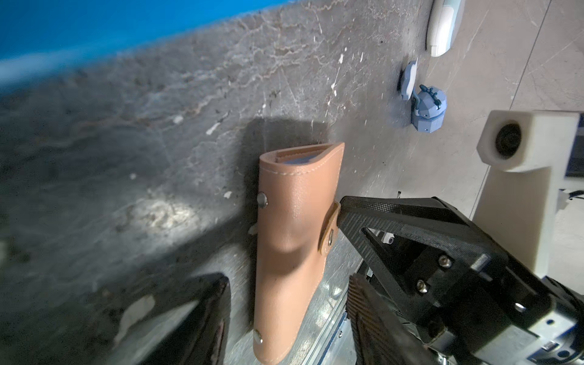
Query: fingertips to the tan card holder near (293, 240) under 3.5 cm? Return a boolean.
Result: True
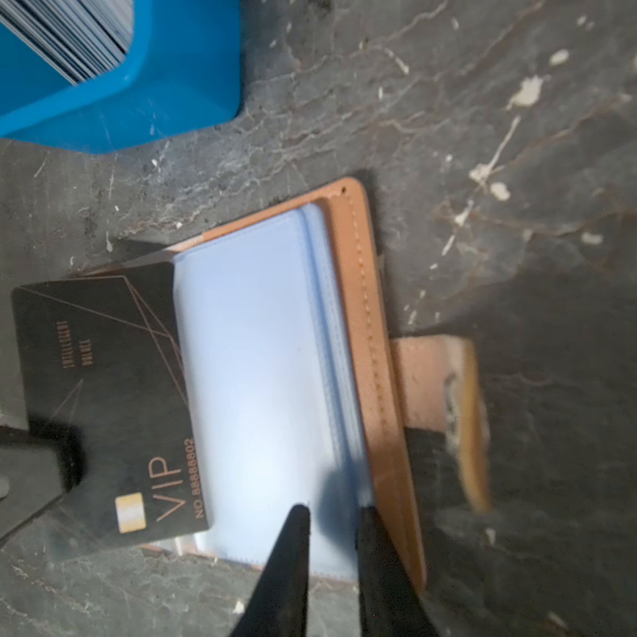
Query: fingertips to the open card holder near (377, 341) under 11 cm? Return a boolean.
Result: True
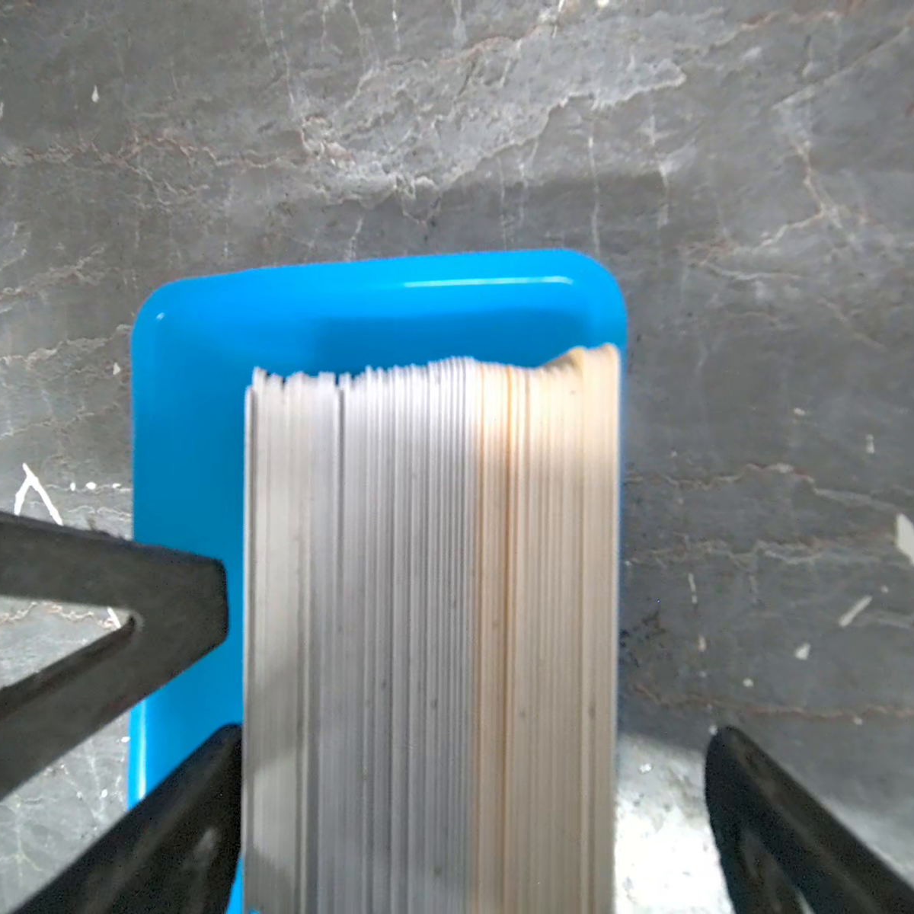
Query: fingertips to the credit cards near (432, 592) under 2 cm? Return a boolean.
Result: False
